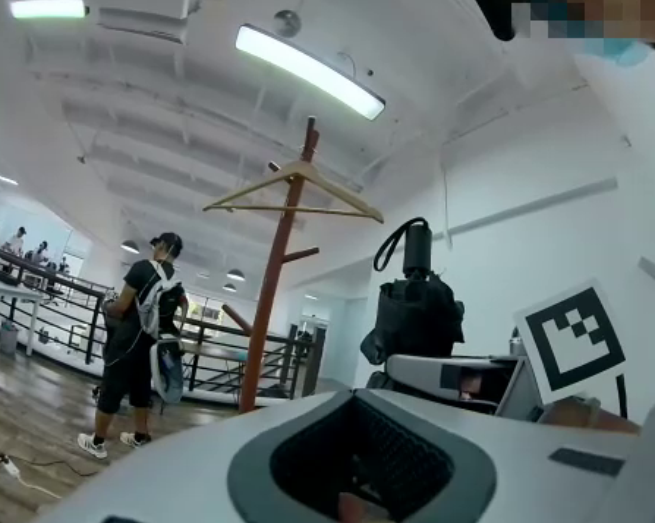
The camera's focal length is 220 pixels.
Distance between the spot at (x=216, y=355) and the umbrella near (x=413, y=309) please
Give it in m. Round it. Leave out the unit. 2.6
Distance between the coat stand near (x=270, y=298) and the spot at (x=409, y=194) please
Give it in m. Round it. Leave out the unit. 2.2
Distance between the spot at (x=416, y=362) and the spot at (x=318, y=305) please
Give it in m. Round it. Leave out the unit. 4.2
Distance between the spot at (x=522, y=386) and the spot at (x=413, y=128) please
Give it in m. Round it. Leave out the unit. 2.7
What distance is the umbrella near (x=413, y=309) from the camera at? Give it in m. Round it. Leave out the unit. 0.2
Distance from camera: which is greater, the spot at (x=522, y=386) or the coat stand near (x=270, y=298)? coat stand near (x=270, y=298)
